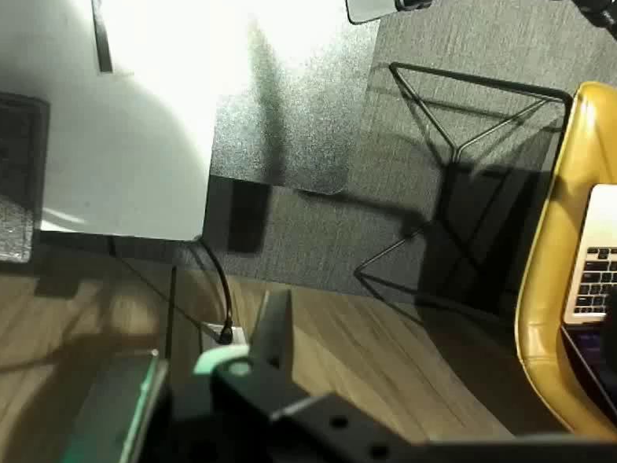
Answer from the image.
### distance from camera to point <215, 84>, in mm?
around 478 mm

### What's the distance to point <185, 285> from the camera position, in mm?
around 1305 mm

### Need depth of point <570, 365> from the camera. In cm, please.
around 75.9 cm

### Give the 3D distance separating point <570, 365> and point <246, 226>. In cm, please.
around 87.1 cm

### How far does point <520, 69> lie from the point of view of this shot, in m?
around 1.426 m

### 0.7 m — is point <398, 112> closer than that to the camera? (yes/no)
no

